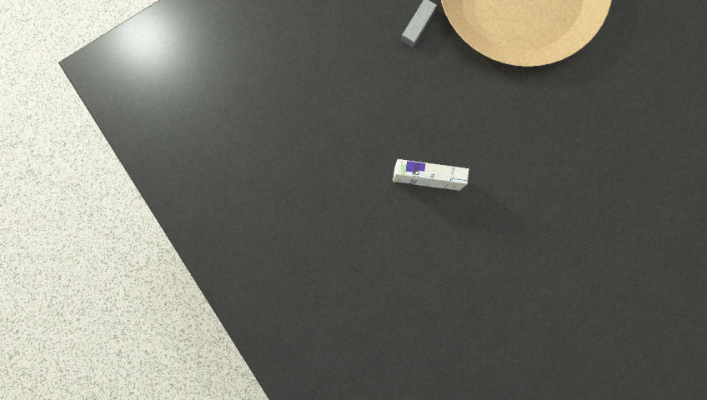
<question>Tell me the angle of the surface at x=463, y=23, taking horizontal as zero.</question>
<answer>41 deg</answer>
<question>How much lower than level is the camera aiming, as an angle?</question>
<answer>84 deg</answer>
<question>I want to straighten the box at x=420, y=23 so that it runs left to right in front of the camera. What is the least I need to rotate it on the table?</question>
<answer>59 deg</answer>
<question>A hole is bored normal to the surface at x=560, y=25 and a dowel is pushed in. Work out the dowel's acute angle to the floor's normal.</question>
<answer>0 deg</answer>
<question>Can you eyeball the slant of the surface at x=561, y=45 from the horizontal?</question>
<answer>42 deg</answer>
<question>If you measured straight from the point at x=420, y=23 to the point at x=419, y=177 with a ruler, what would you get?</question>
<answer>235 millimeters</answer>
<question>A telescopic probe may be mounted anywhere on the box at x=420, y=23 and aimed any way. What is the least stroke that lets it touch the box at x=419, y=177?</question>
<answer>180 millimeters</answer>
